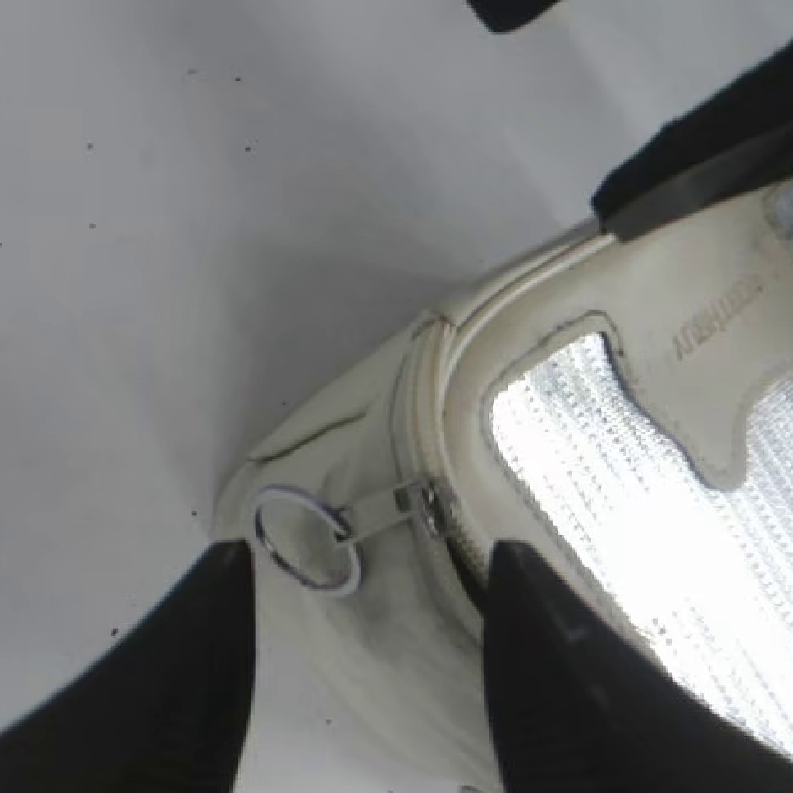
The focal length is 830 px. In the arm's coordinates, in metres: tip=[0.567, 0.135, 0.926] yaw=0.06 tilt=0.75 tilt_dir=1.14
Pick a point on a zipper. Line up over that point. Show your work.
Zipper: at (404, 508)
Where the gripper would land: (157, 616)
Error right in the picture ≈ 0.020 m
Error up in the picture ≈ 0.021 m
Picture right, in the arm's axes = (cos(yaw), sin(yaw)) = (cos(0.06), sin(0.06)) = (0.998, 0.060)
Picture up, in the arm's axes = (-sin(yaw), cos(yaw)) = (-0.060, 0.998)
Move = error right × picture right + error up × picture up = 0.020 × (0.998, 0.060) + 0.021 × (-0.060, 0.998) = (0.019, 0.022) m
New position = tip + move = (0.567, 0.135) + (0.019, 0.022) = (0.586, 0.157) m
Length of the move = √(0.019² + 0.022²) = 0.029 m
Lined up to begin with (within 0.02 m)? 0.029 ≥ 0.02, so no
